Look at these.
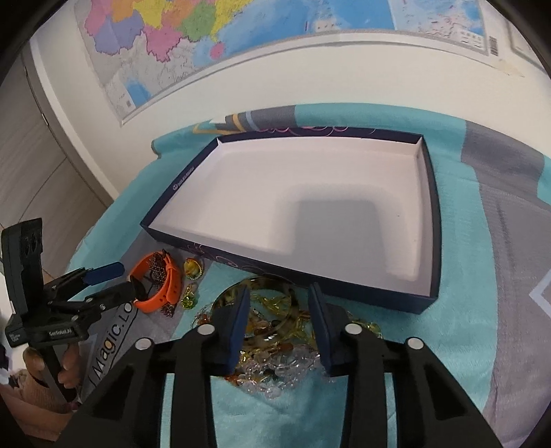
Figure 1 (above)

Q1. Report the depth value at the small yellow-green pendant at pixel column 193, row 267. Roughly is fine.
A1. 18 centimeters

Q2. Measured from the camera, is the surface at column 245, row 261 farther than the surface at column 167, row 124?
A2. Nope

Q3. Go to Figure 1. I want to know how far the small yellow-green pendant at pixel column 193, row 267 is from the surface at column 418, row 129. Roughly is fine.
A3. 31 centimeters

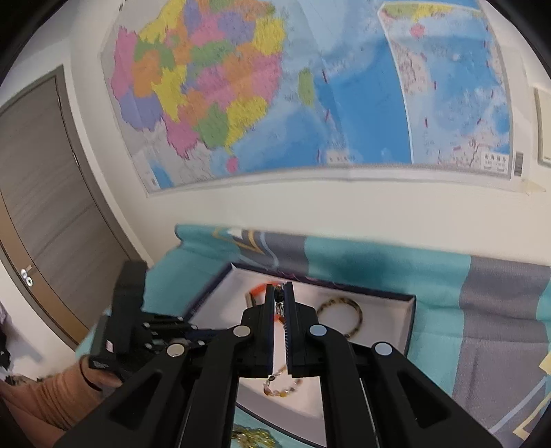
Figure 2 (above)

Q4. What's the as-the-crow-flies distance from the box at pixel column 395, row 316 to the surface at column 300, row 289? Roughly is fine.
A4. 14 centimeters

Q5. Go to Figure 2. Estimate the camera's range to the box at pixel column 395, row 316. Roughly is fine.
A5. 21 centimeters

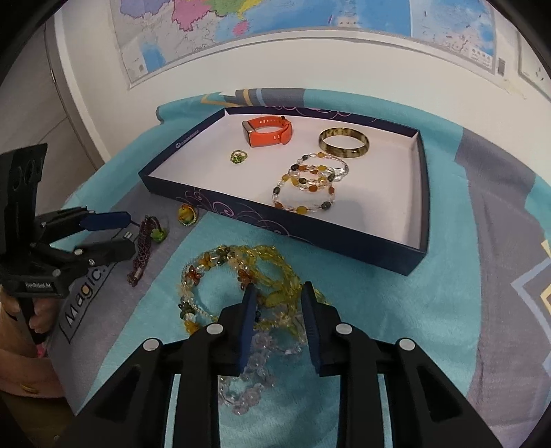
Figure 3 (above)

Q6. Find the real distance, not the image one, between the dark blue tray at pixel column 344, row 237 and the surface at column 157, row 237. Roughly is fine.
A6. 16 centimeters

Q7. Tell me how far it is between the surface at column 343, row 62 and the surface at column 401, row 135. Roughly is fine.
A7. 15 centimeters

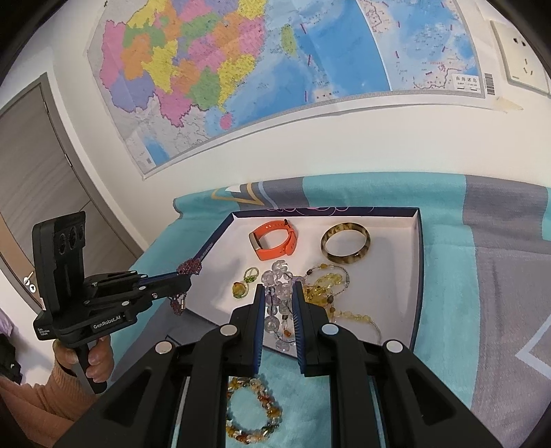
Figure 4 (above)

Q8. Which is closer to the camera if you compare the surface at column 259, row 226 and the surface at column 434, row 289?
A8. The surface at column 434, row 289

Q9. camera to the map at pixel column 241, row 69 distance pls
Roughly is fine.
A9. 24 centimeters

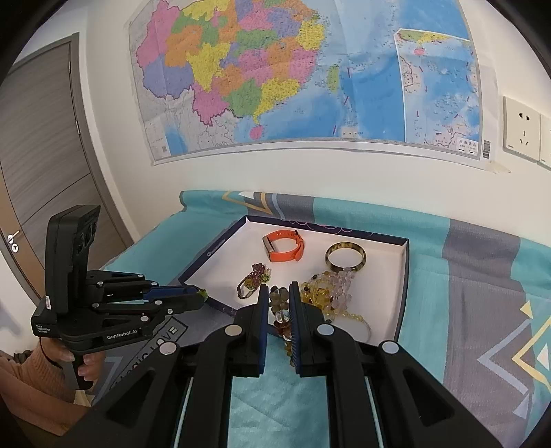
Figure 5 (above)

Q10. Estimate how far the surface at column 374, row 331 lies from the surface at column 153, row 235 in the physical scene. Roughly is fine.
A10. 53 centimeters

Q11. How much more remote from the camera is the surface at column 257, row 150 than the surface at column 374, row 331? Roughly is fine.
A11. 21 centimeters

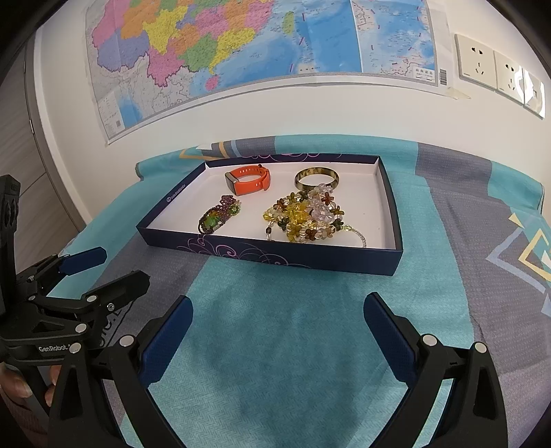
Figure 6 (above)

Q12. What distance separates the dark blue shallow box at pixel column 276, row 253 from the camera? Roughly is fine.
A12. 18 centimeters

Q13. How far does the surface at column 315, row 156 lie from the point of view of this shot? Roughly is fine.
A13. 29 centimeters

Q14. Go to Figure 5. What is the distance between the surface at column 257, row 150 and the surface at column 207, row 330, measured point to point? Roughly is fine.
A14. 35 centimeters

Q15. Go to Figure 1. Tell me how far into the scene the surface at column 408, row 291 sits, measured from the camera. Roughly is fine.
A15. 12 centimeters

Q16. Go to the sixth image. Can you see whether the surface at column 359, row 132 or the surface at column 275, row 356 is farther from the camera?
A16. The surface at column 359, row 132

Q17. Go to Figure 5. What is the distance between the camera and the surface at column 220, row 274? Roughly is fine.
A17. 33 centimeters

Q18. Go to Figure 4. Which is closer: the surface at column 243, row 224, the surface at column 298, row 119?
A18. The surface at column 298, row 119

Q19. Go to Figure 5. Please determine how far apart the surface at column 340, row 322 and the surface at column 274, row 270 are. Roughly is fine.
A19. 13 centimeters

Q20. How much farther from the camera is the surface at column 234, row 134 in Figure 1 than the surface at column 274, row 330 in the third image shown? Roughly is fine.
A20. 17 centimeters

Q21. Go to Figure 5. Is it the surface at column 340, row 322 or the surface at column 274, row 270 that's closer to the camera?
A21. The surface at column 340, row 322

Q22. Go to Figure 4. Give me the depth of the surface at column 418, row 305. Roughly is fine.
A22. 14 centimeters

